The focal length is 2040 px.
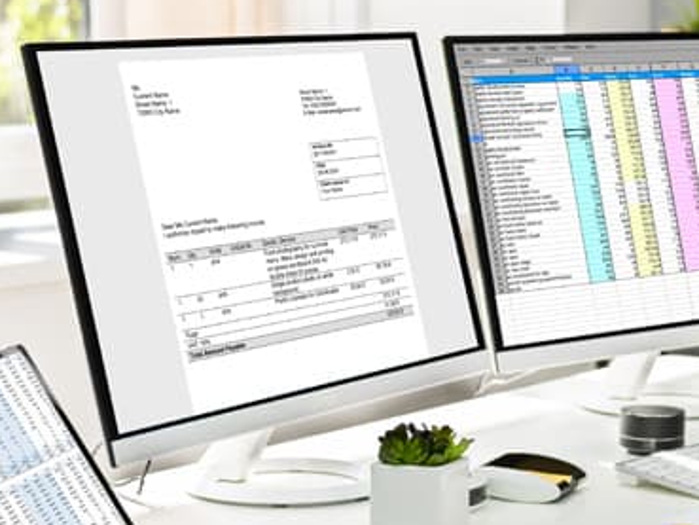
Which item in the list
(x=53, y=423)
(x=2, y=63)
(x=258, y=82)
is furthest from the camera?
(x=2, y=63)

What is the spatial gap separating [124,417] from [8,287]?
1.38m

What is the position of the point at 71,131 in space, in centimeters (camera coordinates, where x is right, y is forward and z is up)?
(-25, 184, 12)

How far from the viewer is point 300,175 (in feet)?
6.64

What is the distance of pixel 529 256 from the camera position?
2.30 metres

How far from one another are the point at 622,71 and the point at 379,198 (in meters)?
0.43

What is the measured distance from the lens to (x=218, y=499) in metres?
2.03

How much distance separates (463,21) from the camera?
3912 millimetres

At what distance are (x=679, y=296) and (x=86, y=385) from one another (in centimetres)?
123

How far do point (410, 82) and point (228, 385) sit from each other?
442 mm

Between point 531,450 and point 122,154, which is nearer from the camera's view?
point 122,154

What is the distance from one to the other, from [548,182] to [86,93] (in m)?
0.66

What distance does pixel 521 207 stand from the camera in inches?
90.6

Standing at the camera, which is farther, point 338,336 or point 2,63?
point 2,63

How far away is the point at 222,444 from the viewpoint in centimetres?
209

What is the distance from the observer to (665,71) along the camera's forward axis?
2.42m

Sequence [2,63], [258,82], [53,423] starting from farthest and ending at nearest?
[2,63] → [258,82] → [53,423]

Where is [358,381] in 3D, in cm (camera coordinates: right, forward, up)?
(1, 205, -12)

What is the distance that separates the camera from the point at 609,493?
2.07 metres

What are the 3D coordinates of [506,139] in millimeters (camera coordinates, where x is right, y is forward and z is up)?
(177, 2296, 139)

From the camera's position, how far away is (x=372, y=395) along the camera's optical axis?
6.79 feet

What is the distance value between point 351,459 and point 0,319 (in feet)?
3.69

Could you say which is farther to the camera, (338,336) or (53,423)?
(338,336)
